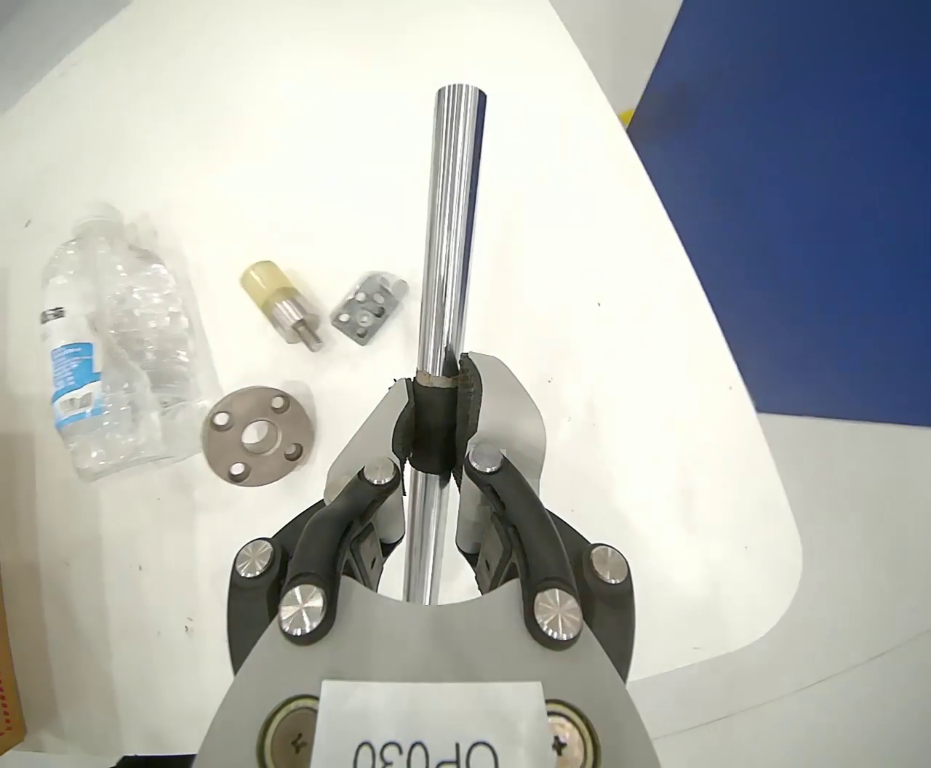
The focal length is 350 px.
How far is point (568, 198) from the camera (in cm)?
19.4
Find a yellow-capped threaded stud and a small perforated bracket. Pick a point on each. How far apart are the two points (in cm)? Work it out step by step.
Yellow-capped threaded stud: pixel (279, 301), depth ≈ 20.2 cm
Small perforated bracket: pixel (369, 310), depth ≈ 20.4 cm
Offset across the image ≈ 5.1 cm
Depth offset = 20.4 - 20.2 = 0.2 cm
Total distance = sqrt(offset across the image^2 + depth offset^2) = sqrt(5.1^2 + 0.2^2) = 5.1 cm
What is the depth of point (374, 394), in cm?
21.0
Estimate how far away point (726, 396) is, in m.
0.176
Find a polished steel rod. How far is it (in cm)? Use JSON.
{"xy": [456, 217], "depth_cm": 10.2}
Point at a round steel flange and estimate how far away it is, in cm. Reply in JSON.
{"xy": [259, 435], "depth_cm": 20.0}
